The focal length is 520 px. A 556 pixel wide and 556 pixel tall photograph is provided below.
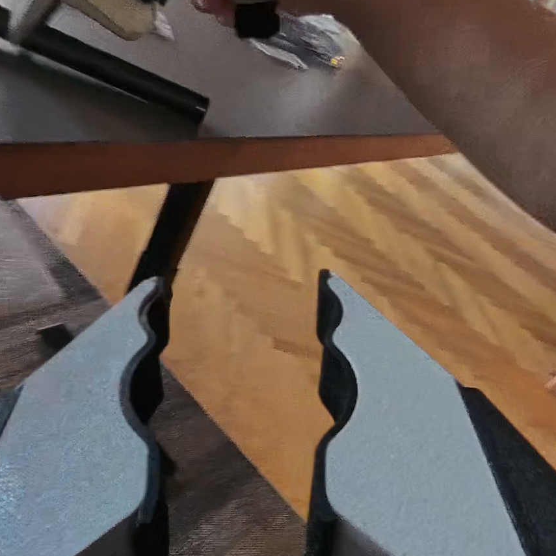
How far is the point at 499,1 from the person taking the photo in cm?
27.9

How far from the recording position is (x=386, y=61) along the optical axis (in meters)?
0.314

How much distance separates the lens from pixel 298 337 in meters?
2.027

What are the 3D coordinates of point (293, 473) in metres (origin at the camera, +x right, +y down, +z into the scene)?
(0.037, 0.586, 1.495)

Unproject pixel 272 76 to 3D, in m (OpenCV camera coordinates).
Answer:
(-0.009, -0.183, 0.510)

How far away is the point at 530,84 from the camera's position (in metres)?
0.282

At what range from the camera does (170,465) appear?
1298 mm

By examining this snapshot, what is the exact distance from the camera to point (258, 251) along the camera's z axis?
2384mm

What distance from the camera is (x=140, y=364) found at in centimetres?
9.8

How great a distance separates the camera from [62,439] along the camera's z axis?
3.11 inches

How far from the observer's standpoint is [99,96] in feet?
1.021
